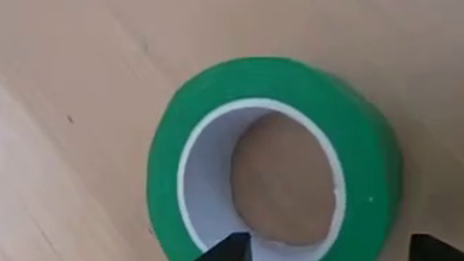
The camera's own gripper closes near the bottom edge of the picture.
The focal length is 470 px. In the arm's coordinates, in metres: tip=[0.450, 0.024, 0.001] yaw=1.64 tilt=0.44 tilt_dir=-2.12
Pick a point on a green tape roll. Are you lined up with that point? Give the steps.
Green tape roll: at (276, 186)
Spot straight below the gripper: (336, 253)
Gap right in the picture ≈ -0.020 m
Gap up in the picture ≈ 0.013 m
Picture right, in the arm's axes = (cos(yaw), sin(yaw)) = (cos(1.64), sin(1.64)) = (-0.069, 0.998)
Picture up, in the arm's axes = (-sin(yaw), cos(yaw)) = (-0.998, -0.069)
Move = gap right * picture right + gap up * picture up = -0.020 * (-0.069, 0.998) + 0.013 * (-0.998, -0.069) = (-0.012, -0.021) m
New position = tip + move = (0.450, 0.024) + (-0.012, -0.021) = (0.438, 0.003) m
Length of the move = sqrt((-0.012)^2 + (-0.021)^2) = 0.024 m
Lined up (within 0.02 m)? 0.024 >= 0.02, so no
